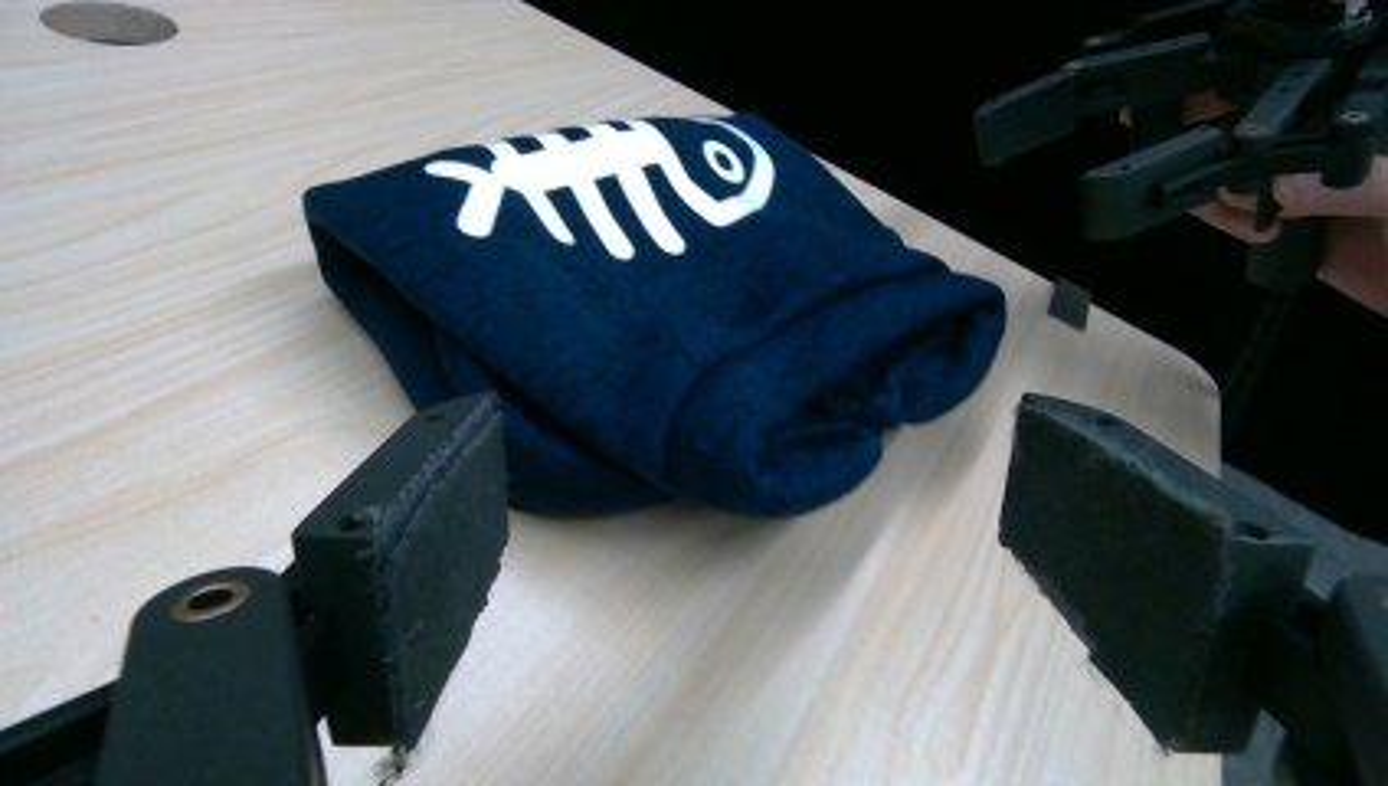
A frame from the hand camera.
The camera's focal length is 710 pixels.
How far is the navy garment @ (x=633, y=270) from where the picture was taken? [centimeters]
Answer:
22.8 centimeters.
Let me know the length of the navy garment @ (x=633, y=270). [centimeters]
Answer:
21.6 centimeters.
